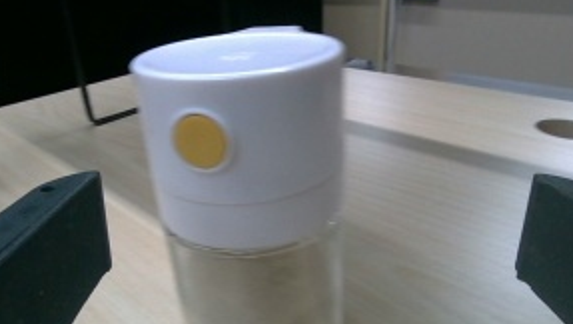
Which is closer to where the photo was taken from, the surface at 532,319 or the surface at 494,55? -> surface at 532,319
When you look at this picture and think about how far things are from the camera, which would you say is nearer, the surface at 358,119 or the surface at 274,91? -> surface at 274,91
Find the white-capped jar and give the pixel. -> 250,207
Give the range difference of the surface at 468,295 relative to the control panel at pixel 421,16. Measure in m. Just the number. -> control panel not found
